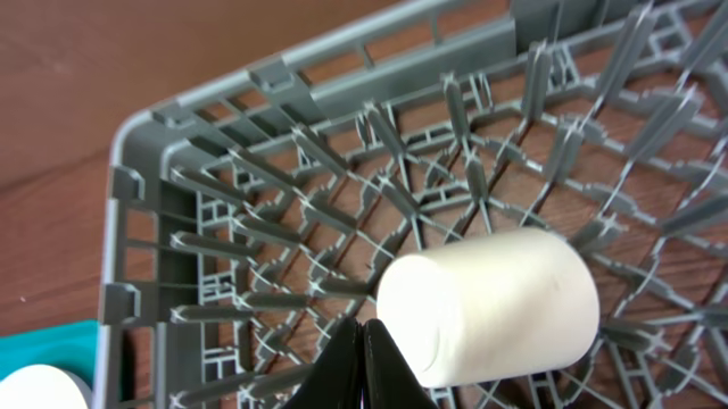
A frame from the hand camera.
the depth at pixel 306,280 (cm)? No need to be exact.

Roughly 32 centimetres.

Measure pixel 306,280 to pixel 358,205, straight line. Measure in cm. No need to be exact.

I get 8 centimetres.

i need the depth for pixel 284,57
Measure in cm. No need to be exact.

Maybe 26 centimetres.

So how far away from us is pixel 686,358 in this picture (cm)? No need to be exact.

It's about 20 centimetres away.

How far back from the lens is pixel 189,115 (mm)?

Pixel 189,115 sits about 307 millimetres away.

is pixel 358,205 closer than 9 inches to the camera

No

